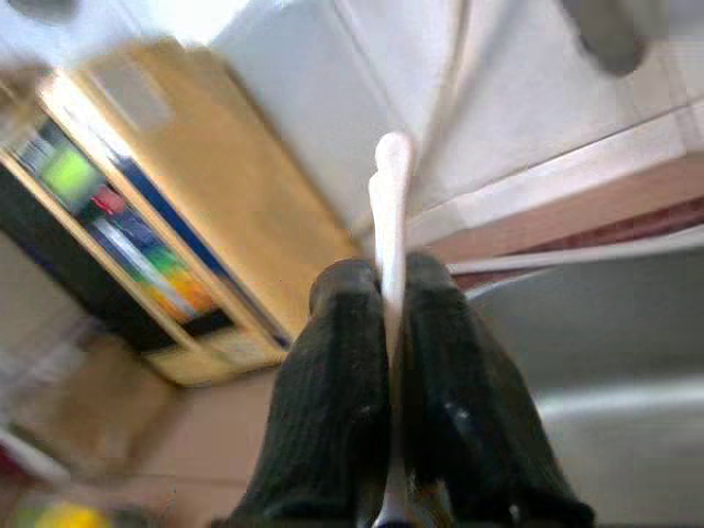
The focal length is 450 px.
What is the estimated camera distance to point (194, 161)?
32.5 cm

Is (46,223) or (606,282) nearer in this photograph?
(606,282)

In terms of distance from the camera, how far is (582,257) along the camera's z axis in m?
0.303

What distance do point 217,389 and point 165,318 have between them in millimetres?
109

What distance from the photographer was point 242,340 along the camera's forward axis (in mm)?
380

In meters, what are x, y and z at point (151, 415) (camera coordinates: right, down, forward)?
(-0.204, 0.160, 0.451)

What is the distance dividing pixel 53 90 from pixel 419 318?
33.3 centimetres

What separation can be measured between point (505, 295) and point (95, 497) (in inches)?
17.30

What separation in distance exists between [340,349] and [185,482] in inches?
14.69

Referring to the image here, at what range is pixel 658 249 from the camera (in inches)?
10.84

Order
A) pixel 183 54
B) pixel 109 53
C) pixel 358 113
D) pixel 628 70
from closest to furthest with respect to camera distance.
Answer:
pixel 628 70 < pixel 109 53 < pixel 183 54 < pixel 358 113

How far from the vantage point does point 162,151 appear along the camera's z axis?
30.8 centimetres

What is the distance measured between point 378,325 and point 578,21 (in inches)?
10.50

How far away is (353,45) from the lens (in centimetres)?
37.1

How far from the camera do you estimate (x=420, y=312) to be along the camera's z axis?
0.070 m

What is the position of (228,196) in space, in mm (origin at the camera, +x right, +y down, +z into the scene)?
(-94, -49, 341)

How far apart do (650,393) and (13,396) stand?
0.542m

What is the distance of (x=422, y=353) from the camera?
64 millimetres

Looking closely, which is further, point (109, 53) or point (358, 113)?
point (358, 113)

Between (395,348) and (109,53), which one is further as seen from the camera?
(109,53)

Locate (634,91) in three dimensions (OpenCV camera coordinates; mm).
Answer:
(204, -120, 312)

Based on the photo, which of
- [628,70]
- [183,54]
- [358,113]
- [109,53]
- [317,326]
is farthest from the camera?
[358,113]

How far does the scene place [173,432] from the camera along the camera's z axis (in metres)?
0.448
